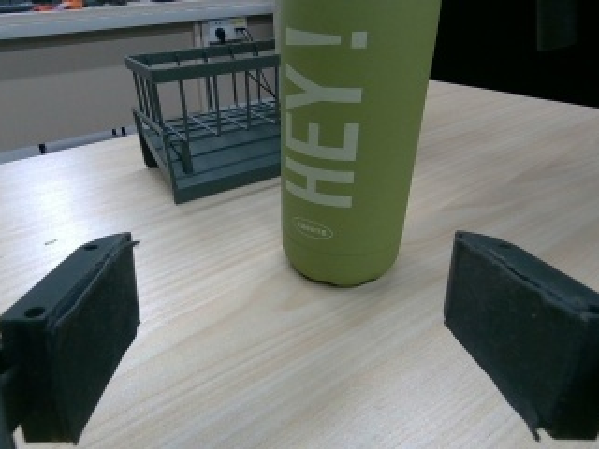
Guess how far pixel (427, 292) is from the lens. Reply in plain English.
Pixel (427, 292) sits 23.5 cm from the camera.
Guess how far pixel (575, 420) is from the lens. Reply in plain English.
Pixel (575, 420) sits 7.2 cm from the camera.
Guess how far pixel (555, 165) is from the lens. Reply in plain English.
Pixel (555, 165) sits 39.2 cm from the camera.
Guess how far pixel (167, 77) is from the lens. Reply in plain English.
Pixel (167, 77) sits 27.9 cm from the camera.
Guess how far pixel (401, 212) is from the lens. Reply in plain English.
Pixel (401, 212) sits 22.4 cm from the camera.
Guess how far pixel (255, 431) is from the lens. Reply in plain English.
Pixel (255, 431) sits 15.9 cm from the camera.
